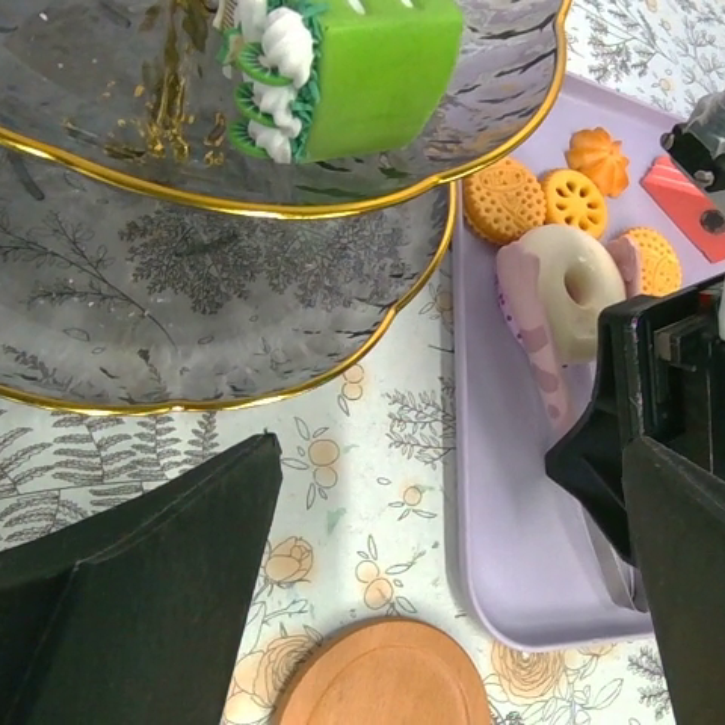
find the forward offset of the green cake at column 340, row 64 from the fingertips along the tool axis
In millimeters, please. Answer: Counting only the direction the gripper points, the green cake at column 340, row 64 is ahead of the jaw tips by 44 millimeters.
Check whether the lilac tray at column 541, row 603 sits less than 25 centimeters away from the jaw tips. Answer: Yes
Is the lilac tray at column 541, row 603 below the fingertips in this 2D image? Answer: Yes.
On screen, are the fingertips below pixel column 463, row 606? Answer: No.
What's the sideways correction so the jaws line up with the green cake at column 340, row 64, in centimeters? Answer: The side-to-side move that centers the gripper on the green cake at column 340, row 64 is 2.1 centimeters left.
